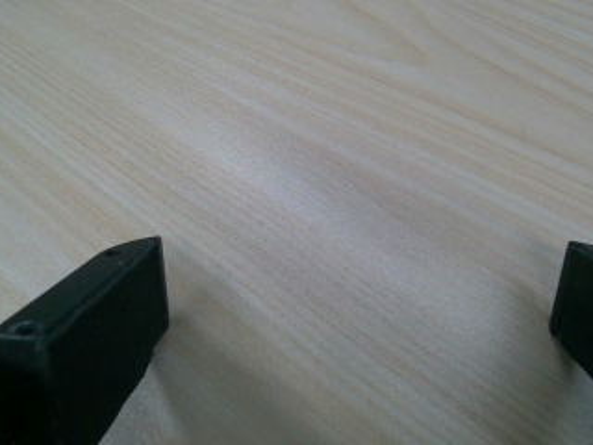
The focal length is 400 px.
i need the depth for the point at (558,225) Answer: approximately 10.7cm
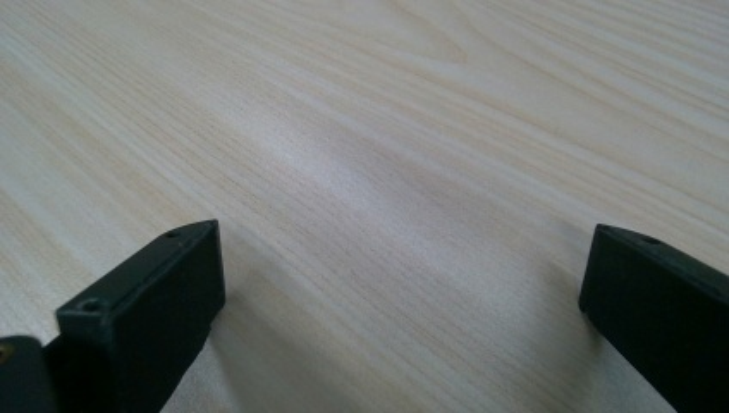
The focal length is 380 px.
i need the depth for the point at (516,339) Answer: approximately 9.5cm
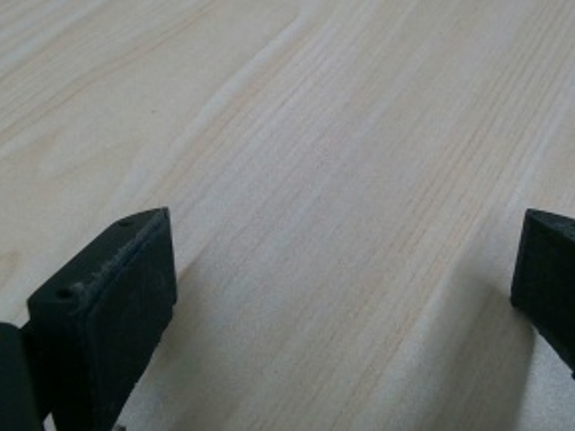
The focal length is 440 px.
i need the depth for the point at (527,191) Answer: approximately 11.5cm
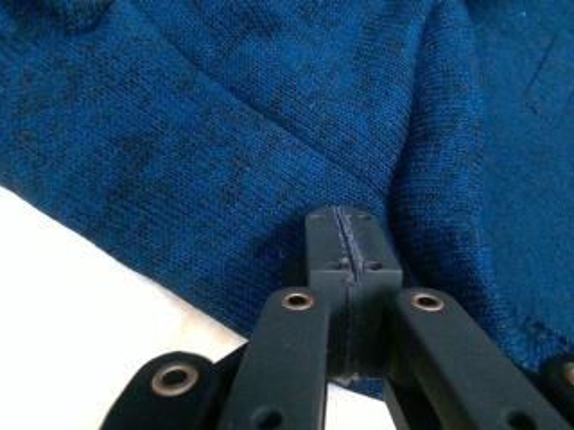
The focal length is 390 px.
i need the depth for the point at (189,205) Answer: approximately 11.3cm
